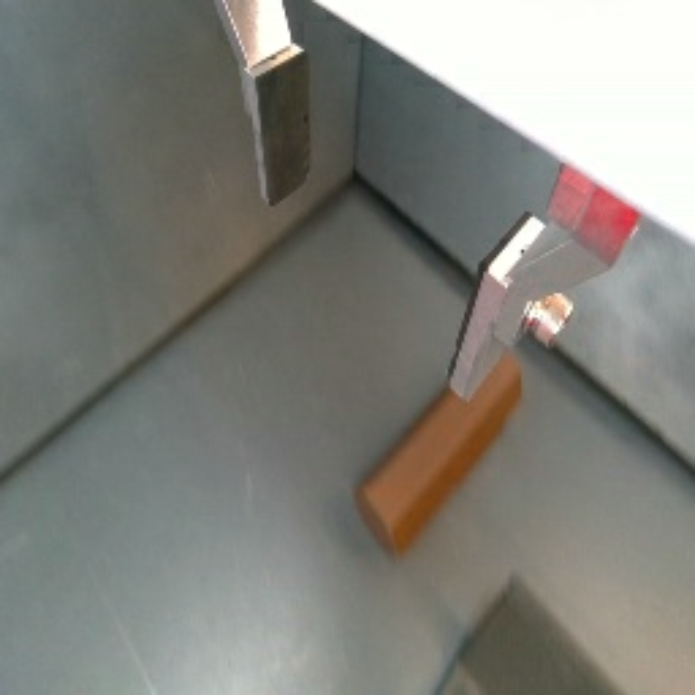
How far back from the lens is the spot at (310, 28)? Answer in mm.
Around 291mm.
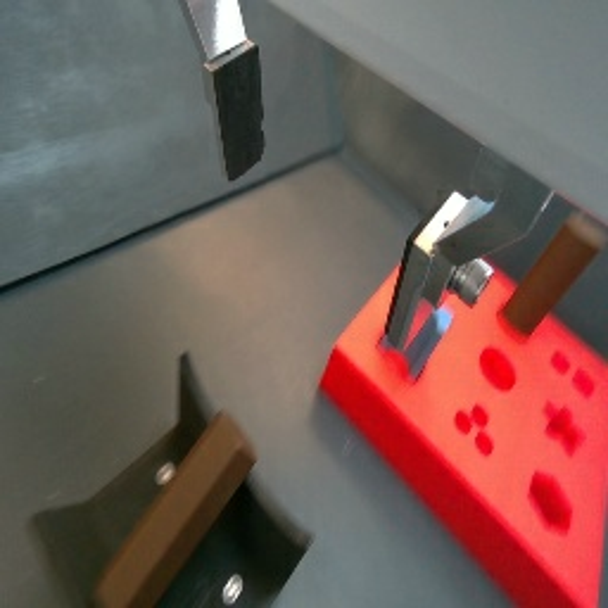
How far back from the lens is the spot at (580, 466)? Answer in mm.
Around 316mm.
